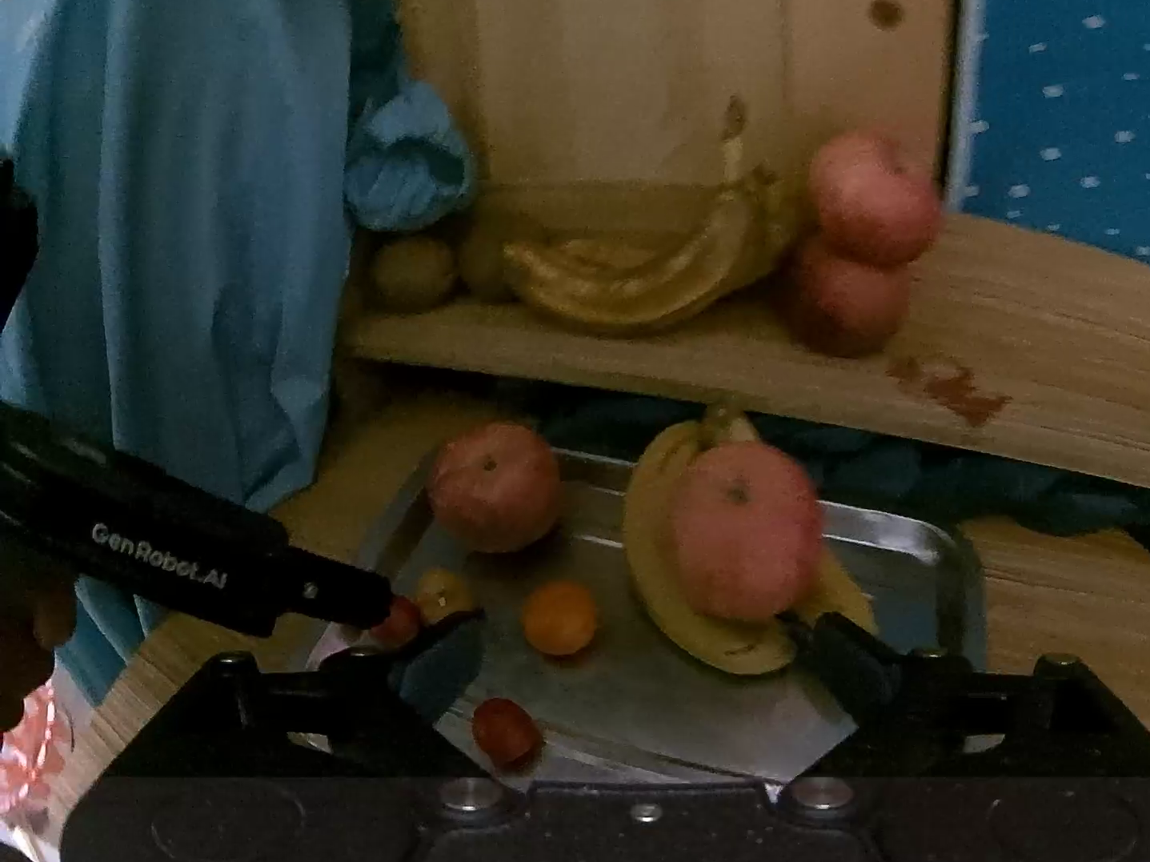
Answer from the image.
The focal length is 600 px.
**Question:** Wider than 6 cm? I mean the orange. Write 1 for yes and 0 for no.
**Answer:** 0

